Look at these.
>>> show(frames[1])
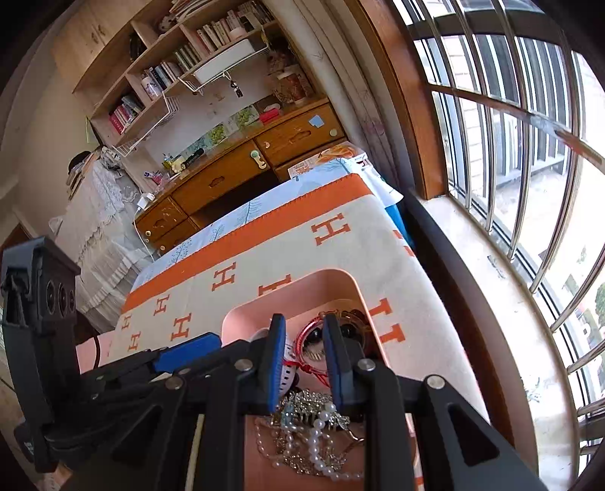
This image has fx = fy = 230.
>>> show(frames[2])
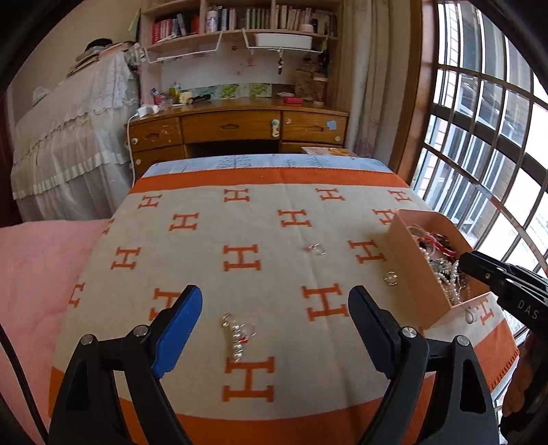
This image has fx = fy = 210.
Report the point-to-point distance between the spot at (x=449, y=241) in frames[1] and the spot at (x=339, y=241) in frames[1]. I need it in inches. 20.4 inches
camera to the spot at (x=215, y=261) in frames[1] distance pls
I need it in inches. 15.0 inches
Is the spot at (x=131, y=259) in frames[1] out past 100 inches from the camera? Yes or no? No
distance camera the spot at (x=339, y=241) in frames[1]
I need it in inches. 10.7 inches
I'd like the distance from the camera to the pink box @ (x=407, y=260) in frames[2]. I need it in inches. 9.4 inches
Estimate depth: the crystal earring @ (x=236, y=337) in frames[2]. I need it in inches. 7.2 inches
